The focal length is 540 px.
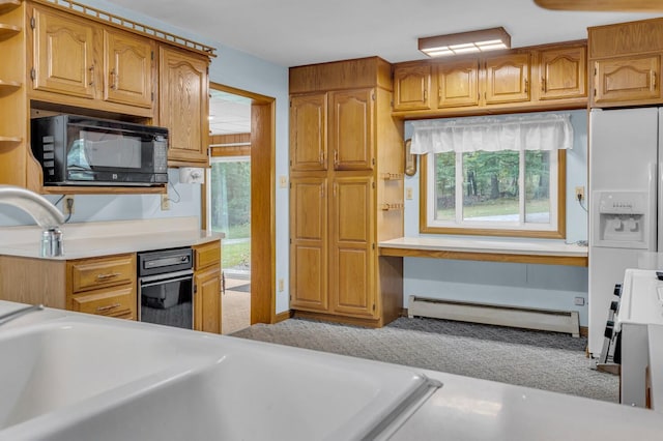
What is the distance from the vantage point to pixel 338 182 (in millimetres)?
4859

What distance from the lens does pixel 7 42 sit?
109 inches

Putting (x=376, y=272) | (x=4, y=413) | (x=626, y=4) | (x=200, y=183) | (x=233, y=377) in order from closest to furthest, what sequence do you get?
(x=626, y=4) → (x=233, y=377) → (x=4, y=413) → (x=200, y=183) → (x=376, y=272)

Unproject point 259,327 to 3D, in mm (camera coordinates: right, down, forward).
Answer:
(-637, 948, 4777)

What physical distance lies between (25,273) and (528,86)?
3.76m

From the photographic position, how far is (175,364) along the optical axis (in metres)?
1.02

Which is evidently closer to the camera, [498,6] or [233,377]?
[233,377]

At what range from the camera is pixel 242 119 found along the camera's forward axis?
23.6 feet

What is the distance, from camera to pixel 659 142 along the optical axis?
11.6 ft

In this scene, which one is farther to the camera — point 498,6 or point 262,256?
point 262,256

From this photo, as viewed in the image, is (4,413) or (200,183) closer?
(4,413)

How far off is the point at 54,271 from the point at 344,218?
8.78 ft

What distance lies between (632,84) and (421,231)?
2190mm

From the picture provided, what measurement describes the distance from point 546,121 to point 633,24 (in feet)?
3.30

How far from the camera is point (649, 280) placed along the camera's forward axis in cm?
241

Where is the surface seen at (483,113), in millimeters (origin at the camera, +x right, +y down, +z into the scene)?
(1335, -943, 4750)

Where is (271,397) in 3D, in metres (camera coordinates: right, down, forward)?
(-0.11, 0.32, 0.98)

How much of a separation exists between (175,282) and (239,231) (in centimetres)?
506

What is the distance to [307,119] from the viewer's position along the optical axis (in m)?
4.98

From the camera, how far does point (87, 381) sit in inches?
48.6

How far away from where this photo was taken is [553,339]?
4383mm

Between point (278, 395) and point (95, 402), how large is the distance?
0.31m

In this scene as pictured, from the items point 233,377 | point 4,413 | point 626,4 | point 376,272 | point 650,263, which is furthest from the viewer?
point 376,272
